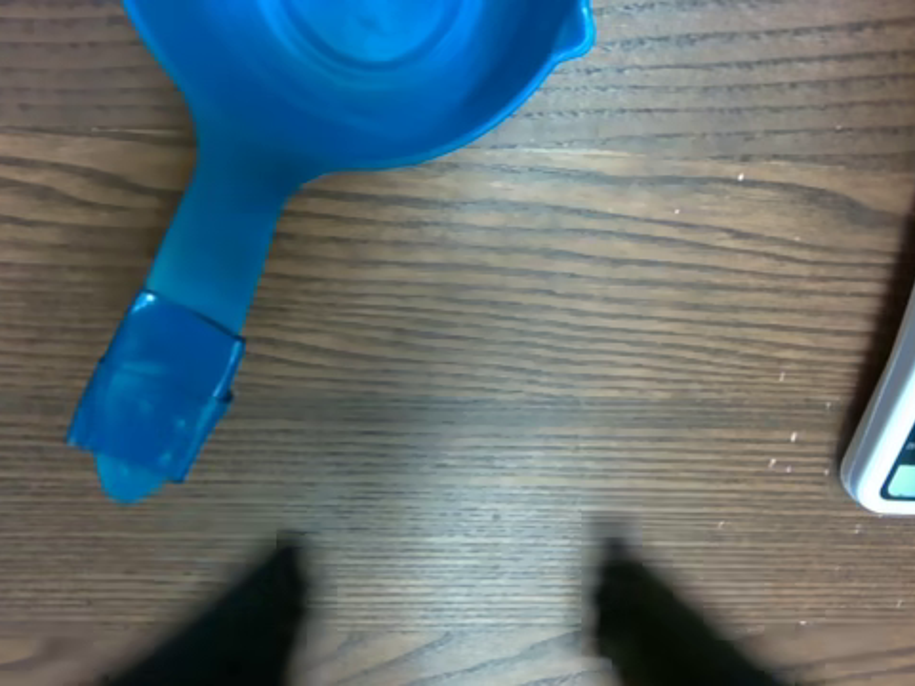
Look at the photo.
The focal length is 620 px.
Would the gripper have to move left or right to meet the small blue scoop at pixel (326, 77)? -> left
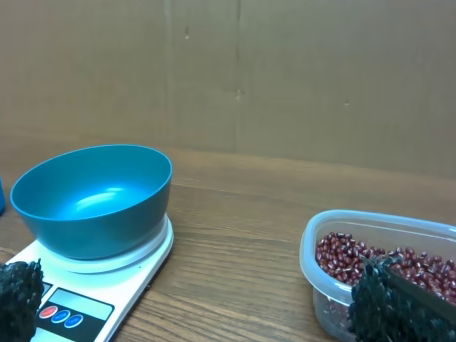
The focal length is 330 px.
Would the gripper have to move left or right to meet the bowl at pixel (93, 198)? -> left
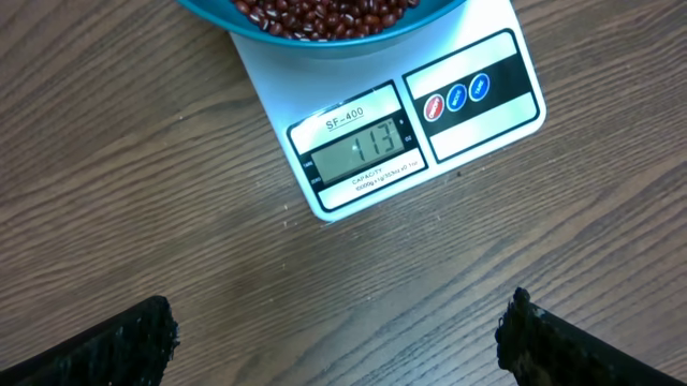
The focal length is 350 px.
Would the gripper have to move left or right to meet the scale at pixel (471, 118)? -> right
